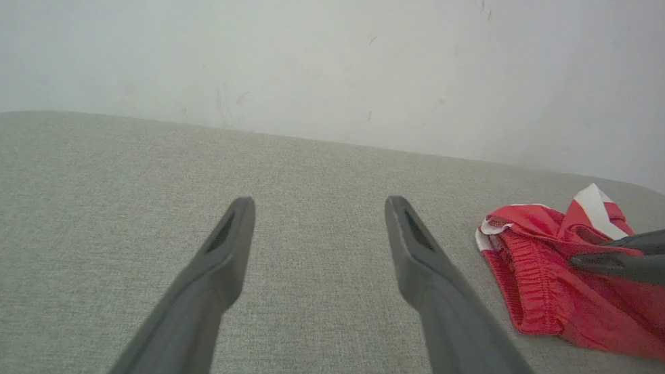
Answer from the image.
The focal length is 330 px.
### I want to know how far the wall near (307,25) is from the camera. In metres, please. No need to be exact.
Approximately 0.51 metres

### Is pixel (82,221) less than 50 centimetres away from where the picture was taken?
Yes

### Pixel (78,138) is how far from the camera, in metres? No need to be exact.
Approximately 0.35 metres

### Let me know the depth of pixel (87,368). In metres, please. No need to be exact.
Approximately 0.17 metres

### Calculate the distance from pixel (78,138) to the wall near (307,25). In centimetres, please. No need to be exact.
Approximately 34 centimetres

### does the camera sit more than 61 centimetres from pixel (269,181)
No

